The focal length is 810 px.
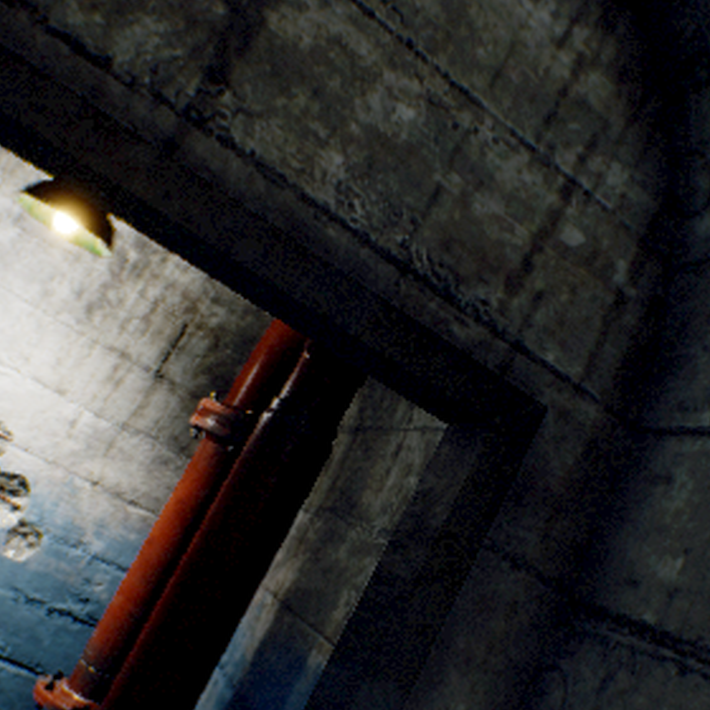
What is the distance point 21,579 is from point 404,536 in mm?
3411

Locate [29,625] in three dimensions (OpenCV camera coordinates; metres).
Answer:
(-1.67, 1.41, 4.17)

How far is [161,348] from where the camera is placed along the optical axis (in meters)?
4.49

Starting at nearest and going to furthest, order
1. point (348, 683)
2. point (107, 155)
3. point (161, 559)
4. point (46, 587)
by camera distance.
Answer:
1. point (107, 155)
2. point (348, 683)
3. point (161, 559)
4. point (46, 587)

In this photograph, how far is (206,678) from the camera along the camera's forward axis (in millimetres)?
2584

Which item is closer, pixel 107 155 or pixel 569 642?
pixel 107 155

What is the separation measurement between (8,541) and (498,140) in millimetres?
3657

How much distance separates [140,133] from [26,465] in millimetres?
3426

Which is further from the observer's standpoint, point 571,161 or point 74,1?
point 571,161

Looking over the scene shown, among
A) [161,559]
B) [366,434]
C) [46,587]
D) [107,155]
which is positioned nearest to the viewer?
[107,155]

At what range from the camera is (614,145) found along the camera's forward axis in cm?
152

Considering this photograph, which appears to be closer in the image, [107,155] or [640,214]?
[107,155]

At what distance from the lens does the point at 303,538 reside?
2928mm

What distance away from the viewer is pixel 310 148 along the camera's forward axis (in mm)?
1329

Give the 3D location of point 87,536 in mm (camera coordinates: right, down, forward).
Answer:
(-1402, 979, 4307)

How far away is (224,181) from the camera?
1.28 metres

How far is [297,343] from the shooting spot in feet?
12.7

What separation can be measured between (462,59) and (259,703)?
6.28 ft

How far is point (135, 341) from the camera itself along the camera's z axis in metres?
4.45

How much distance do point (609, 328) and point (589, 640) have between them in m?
0.56

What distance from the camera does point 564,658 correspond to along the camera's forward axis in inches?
52.0

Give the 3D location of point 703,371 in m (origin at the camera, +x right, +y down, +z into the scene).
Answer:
(0.61, 0.03, 1.37)

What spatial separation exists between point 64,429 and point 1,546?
0.67 meters
